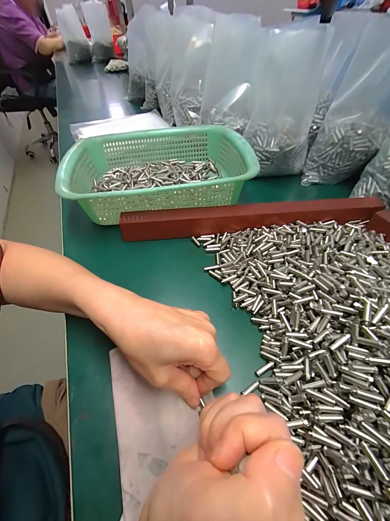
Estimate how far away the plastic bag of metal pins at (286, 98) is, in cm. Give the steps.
Edges: (297, 22), (266, 176)
Physical span ≈ 28.1 cm
Span in the image = √((297 - 266)² + (176 - 22)²) = 157 px
Focal length ≈ 220 px
Depth = focal length × physical span / span in the image = 220 × 28.1 / 157 = 39.4 cm
